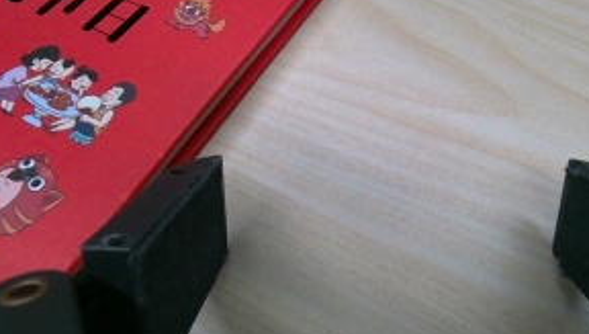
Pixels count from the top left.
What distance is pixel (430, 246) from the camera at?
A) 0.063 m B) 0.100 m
B
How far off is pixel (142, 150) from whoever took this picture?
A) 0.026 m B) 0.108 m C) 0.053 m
B
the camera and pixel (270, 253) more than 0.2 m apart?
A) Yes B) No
B
